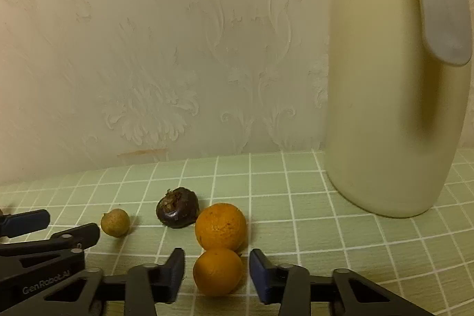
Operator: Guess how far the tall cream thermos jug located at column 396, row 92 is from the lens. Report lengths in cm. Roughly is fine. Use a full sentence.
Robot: From the lens, the tall cream thermos jug located at column 396, row 92 is about 13 centimetres away.
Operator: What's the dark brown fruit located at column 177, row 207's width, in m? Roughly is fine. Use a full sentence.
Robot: For the dark brown fruit located at column 177, row 207, the width is 0.04 metres.
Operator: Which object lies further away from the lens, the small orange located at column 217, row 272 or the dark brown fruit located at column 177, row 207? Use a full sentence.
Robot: Checking the small orange located at column 217, row 272 against the dark brown fruit located at column 177, row 207, the farther from the camera turns out to be the dark brown fruit.
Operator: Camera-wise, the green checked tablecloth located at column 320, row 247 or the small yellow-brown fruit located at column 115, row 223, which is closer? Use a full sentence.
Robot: Between the green checked tablecloth located at column 320, row 247 and the small yellow-brown fruit located at column 115, row 223, the lens is nearest to the green checked tablecloth.
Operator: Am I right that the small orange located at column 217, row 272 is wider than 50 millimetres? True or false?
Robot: false
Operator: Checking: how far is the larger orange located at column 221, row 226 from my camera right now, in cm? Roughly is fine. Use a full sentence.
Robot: The estimated depth of the larger orange located at column 221, row 226 from the camera is 18 centimetres.
